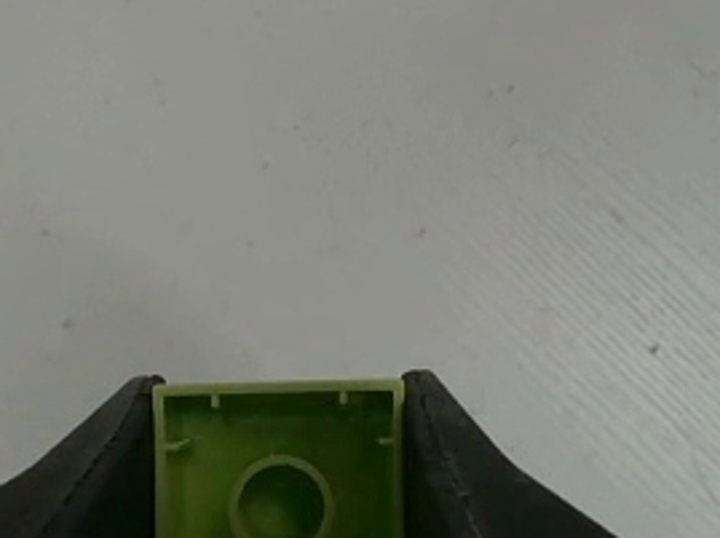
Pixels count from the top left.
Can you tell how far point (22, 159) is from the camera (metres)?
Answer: The camera is separated from point (22, 159) by 0.386 m.
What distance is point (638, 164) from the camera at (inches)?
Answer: From the viewpoint of this photo, point (638, 164) is 14.3 in away.
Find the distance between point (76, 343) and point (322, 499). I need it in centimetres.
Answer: Between point (76, 343) and point (322, 499), the distance is 26.5 cm.
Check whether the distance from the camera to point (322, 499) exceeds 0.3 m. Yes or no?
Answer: no
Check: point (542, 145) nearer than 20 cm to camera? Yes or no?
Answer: no
